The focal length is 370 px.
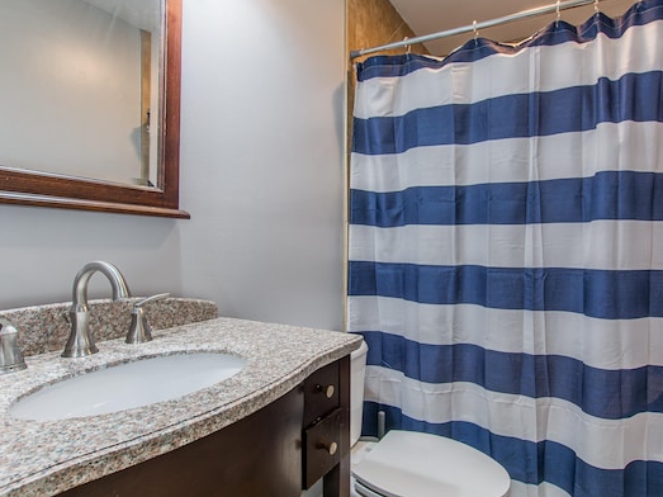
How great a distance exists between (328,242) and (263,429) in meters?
1.02

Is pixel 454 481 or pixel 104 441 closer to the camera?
pixel 104 441

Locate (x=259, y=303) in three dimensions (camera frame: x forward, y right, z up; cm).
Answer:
(121, -23, -18)

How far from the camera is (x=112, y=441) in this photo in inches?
16.1

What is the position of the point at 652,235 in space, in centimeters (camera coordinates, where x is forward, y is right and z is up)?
(108, 99, 4)

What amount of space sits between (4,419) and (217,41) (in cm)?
100

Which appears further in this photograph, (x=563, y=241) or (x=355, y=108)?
(x=355, y=108)

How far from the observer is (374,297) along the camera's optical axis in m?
1.56

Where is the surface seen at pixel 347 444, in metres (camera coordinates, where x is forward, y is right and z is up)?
(0.81, 0.04, -0.42)

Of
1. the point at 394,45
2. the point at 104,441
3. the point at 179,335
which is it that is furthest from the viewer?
the point at 394,45

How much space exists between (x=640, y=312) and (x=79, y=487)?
1379mm

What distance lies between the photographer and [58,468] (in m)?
0.37

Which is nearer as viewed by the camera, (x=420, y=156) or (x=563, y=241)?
(x=563, y=241)

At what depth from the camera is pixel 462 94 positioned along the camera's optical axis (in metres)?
1.35

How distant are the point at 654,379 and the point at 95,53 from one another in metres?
1.74

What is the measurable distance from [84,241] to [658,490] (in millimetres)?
1729

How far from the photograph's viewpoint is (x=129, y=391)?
28.7 inches

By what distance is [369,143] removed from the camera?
1.55 metres

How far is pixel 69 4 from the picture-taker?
0.82m

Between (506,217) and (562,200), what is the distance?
18 centimetres

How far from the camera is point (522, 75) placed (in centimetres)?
124

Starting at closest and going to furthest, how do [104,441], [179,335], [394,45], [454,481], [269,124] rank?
[104,441] → [179,335] → [454,481] → [269,124] → [394,45]

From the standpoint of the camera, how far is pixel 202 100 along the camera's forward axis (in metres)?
1.04
